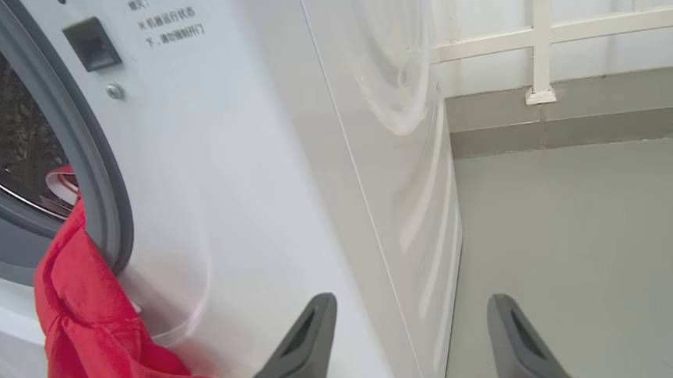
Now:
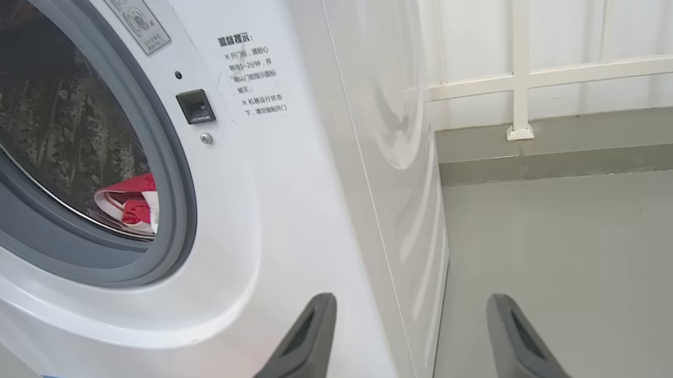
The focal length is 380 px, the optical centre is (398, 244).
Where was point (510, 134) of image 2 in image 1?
[529, 98]
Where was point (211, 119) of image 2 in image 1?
[115, 62]
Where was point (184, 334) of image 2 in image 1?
hidden
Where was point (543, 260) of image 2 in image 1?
[569, 240]
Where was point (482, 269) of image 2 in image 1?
[499, 251]
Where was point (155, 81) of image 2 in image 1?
[36, 13]
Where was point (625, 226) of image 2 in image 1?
[663, 199]
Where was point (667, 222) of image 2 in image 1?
out of view
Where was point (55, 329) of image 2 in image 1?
[8, 334]
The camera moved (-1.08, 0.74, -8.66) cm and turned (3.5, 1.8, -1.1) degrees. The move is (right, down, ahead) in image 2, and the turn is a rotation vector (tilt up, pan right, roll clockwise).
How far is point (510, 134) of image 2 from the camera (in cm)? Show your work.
Same point in image 1: (529, 98)
Lens distortion: small
With the camera's turn undone = (529, 98) rotated by (-3.5, -1.8, 1.1) degrees = (516, 128)
Disparity in x = 516 - 510 = 6 px, too small to triangulate
Estimated depth: about 105.3 cm
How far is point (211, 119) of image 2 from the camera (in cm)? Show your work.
Same point in image 1: (115, 62)
Lens distortion: too large to triangulate
Estimated depth: about 27.2 cm
